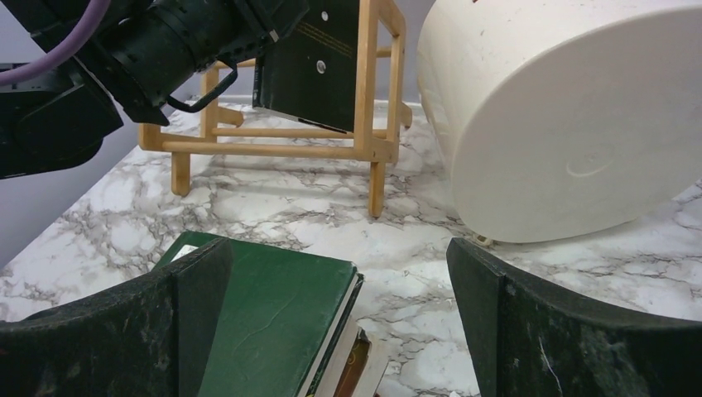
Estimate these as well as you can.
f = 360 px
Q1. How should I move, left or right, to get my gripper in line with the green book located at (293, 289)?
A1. Left.

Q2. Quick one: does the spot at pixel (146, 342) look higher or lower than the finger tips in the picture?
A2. Lower.

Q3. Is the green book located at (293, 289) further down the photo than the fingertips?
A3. Yes.

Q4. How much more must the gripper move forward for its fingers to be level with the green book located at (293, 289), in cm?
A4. About 0.8 cm.

